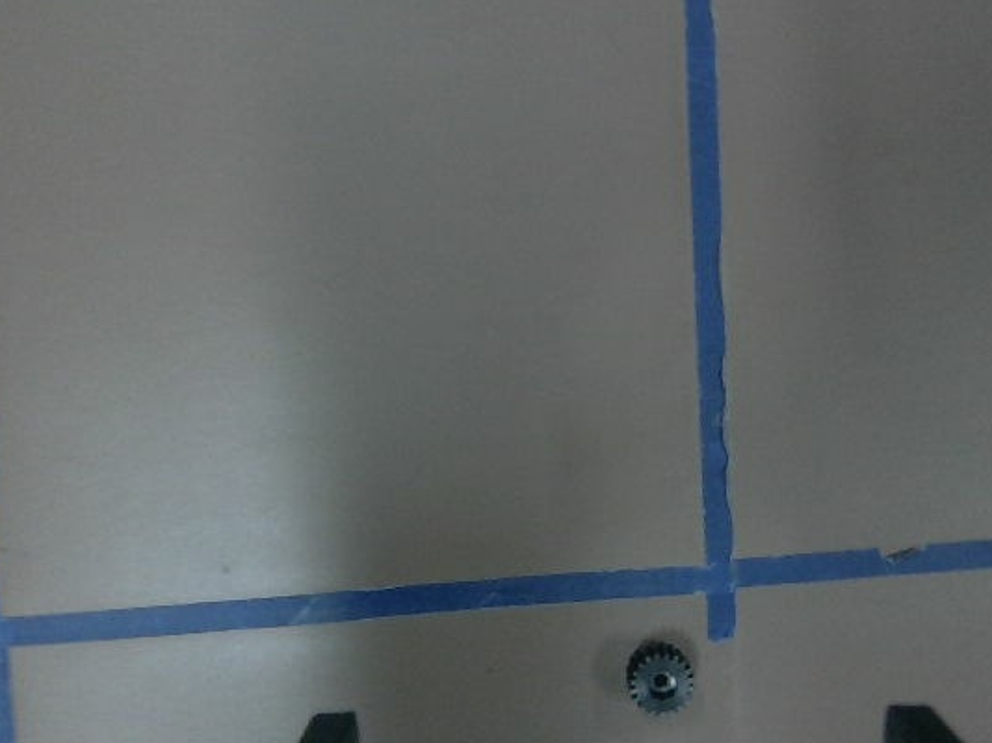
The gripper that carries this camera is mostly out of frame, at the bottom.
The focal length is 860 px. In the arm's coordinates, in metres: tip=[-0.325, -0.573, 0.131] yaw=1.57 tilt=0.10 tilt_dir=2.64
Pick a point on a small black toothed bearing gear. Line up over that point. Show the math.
Small black toothed bearing gear: pixel (658, 669)
Going straight down, the gripper lands at: (571, 580)
Gap right in the image: about 0.028 m
Gap up in the image: about -0.029 m
Image right, in the arm's axes = (cos(yaw), sin(yaw)) = (cos(1.57), sin(1.57)) = (0.001, 1.000)
Image up, in the arm's axes = (-sin(yaw), cos(yaw)) = (-1.000, 0.001)
Move = gap right * image right + gap up * image up = 0.028 * (0.001, 1.000) + (-0.029) * (-1.000, 0.001) = (0.029, 0.028) m
Goal = tip + move = (-0.325, -0.573) + (0.029, 0.028) = (-0.296, -0.545) m
Length of the move = sqrt(0.029^2 + 0.028^2) = 0.040 m
Lined up before the move (within 0.02 m)? 0.040 >= 0.02, so no
